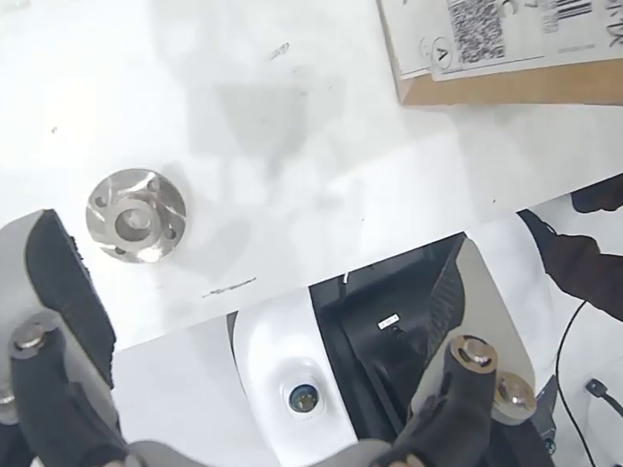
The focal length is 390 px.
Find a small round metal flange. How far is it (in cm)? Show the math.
Pixel: (137, 216)
Edge pixels: (85, 218), (186, 213)
Size in pixels = √((186 − 85)² + (218 − 213)²) = 101 px
Real size ≈ 5.7 cm
Distance = focal length × real size ÷ size in pixels = 390 × 5.7 ÷ 101 = 22.0 cm
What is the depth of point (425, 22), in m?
0.187
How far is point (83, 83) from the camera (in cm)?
20.4
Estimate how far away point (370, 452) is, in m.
0.068
